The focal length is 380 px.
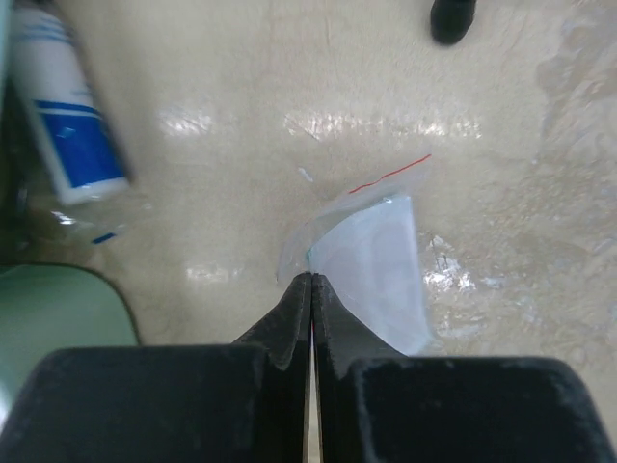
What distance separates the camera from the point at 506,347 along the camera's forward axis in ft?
0.687

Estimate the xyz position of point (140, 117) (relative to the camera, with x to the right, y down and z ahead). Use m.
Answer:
(-0.090, -0.061, 0.192)

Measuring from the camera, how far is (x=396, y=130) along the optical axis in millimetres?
188

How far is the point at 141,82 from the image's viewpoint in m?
0.189

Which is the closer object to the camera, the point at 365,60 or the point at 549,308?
the point at 365,60

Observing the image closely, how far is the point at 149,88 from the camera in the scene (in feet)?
0.620

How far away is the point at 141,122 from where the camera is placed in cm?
19.2

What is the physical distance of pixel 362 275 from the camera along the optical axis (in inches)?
7.76

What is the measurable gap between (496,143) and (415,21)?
70 millimetres

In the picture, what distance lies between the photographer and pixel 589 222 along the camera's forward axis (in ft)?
0.634

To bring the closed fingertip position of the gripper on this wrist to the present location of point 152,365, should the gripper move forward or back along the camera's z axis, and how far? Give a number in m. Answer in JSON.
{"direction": "back", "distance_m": 0.117}

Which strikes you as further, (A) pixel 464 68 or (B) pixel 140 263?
(B) pixel 140 263

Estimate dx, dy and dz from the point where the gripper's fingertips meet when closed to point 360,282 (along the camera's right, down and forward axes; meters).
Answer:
(0.024, 0.005, 0.048)

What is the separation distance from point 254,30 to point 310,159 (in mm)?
67

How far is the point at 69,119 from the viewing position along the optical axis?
16.8 cm

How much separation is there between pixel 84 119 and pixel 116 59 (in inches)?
1.51

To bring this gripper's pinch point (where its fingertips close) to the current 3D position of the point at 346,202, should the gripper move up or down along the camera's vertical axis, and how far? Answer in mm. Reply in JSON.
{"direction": "up", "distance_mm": 36}

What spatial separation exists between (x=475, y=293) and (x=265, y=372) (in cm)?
18.9

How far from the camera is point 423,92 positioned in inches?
7.25

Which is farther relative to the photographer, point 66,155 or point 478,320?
point 478,320

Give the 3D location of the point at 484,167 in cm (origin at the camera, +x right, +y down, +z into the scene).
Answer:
(8.5, -3.5, 19.0)

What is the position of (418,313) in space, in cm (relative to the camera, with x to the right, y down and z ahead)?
(5.5, 4.1, 20.5)

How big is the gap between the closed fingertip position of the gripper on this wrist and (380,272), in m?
0.059

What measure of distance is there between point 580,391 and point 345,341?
0.172 feet

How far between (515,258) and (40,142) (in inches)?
9.32
